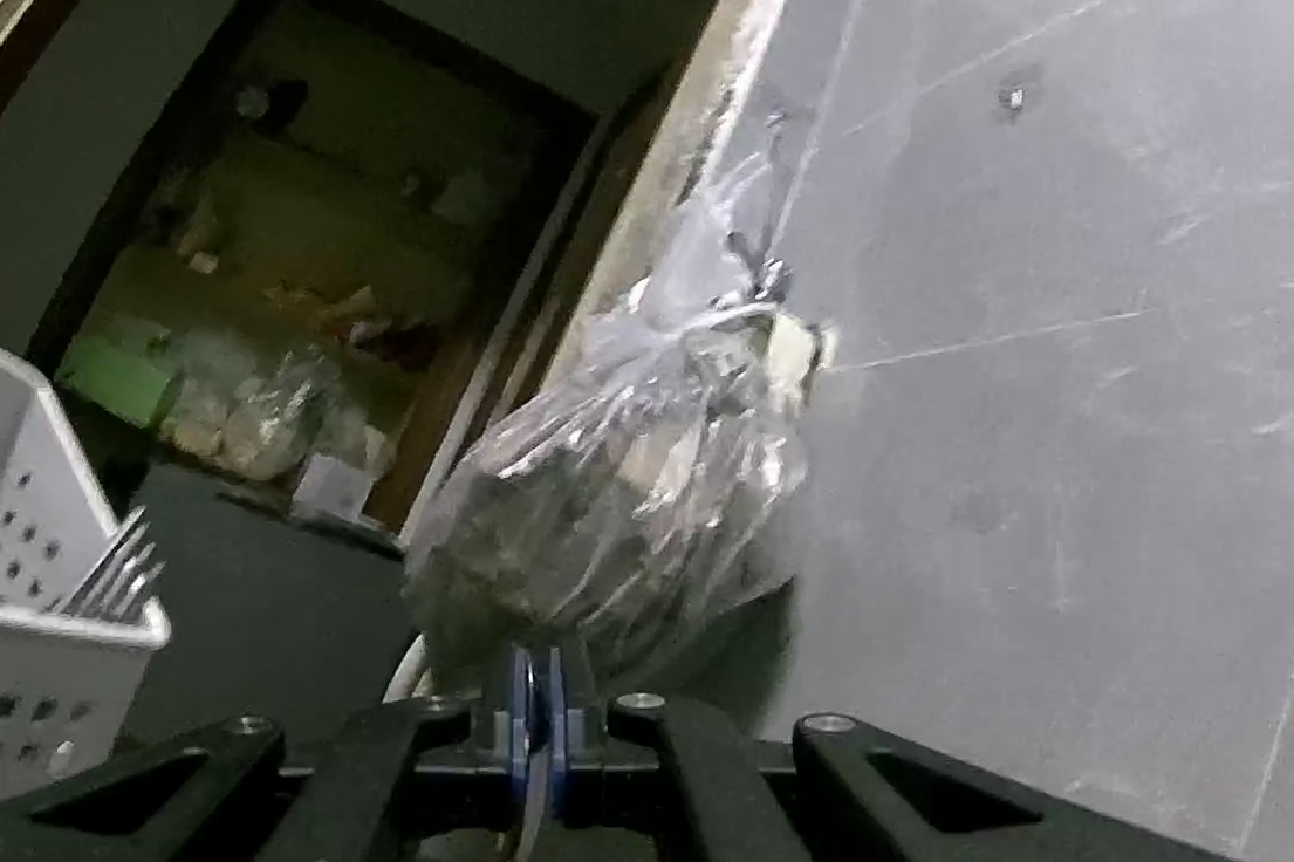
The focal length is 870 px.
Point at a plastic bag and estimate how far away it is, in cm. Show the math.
Pixel: (602, 520)
Endpoints: (556, 384), (747, 552)
Apparent size = sqrt((747 - 556)^2 + (552 - 384)^2) = 254 px
Physical size ≈ 16.0 cm
Depth = focal length * physical size / apparent size = 870 * 16.0 / 254 = 54.8 cm
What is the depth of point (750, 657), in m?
0.606
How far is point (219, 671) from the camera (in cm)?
105.4
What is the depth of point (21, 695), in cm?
13.1
